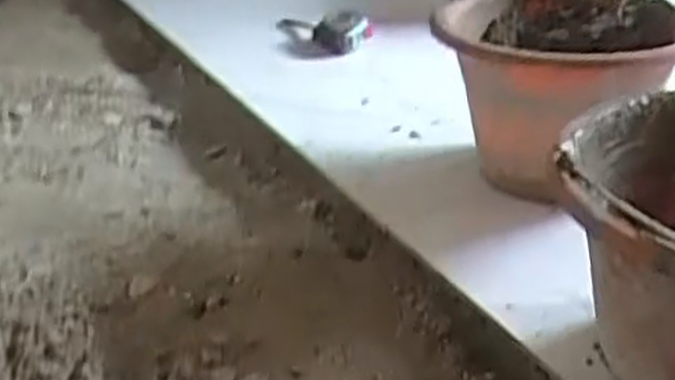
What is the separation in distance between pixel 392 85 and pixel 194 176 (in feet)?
1.166

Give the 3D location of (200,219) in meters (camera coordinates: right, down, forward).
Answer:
(-0.152, 0.033, 0.995)

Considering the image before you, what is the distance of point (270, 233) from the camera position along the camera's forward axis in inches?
36.69

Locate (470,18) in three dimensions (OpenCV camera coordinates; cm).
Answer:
(14.3, -18.4, 94.1)

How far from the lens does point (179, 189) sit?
3.419 feet

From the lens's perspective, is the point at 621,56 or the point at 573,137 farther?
the point at 621,56

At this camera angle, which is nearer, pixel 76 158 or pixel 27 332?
pixel 27 332

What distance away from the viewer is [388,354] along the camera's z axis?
0.754 meters

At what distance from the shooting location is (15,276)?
87.1 cm

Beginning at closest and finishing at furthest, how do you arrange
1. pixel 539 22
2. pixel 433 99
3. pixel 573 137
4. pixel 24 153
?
pixel 573 137 → pixel 539 22 → pixel 24 153 → pixel 433 99

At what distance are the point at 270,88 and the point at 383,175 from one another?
1.492 ft

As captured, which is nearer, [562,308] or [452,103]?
[562,308]

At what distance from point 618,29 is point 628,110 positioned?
0.269 m

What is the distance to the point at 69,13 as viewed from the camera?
1615 millimetres

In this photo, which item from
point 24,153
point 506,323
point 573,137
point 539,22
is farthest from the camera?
point 24,153

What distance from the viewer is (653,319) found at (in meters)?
0.553

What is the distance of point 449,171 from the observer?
0.947 meters

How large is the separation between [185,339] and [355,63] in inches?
24.23

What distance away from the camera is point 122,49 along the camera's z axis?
1626 millimetres

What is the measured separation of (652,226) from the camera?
20.04 inches

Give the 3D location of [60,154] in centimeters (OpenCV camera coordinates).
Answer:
(-35.1, -4.5, 115.4)

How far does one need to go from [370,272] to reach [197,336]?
170 mm

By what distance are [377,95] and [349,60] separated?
64 millimetres
